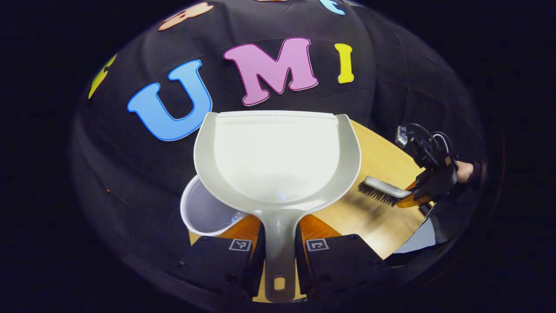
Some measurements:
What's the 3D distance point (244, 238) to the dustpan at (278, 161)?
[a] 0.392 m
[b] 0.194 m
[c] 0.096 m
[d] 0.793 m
[c] 0.096 m
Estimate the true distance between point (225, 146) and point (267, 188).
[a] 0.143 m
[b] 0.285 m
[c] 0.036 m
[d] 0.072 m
[d] 0.072 m
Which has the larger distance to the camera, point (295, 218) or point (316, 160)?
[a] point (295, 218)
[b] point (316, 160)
[b] point (316, 160)
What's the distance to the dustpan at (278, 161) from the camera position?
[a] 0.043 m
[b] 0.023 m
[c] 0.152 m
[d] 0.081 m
[c] 0.152 m
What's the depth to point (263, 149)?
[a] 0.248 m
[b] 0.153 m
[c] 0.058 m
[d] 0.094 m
[b] 0.153 m
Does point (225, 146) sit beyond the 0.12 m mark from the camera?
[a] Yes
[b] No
[a] Yes
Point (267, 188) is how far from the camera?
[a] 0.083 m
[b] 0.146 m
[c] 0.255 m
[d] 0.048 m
[b] 0.146 m
